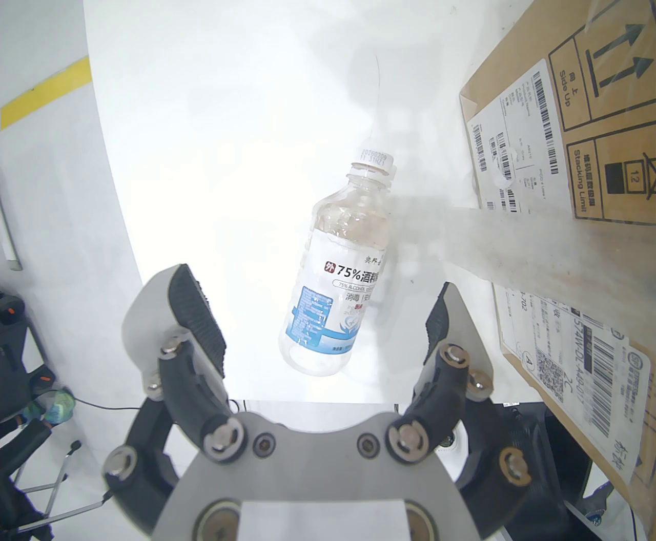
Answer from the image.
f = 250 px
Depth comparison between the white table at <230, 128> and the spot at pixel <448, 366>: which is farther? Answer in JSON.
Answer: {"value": "white table at <230, 128>"}
